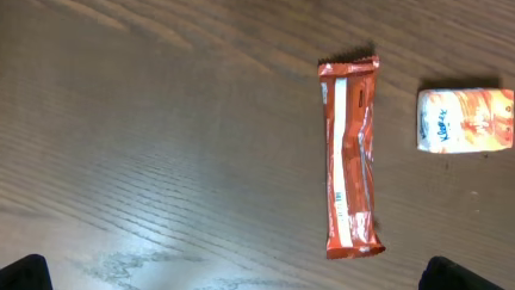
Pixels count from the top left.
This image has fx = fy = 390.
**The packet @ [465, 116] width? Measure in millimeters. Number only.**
53

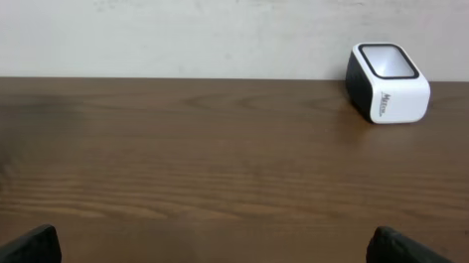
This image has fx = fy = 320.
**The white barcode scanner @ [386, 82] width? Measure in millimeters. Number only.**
117

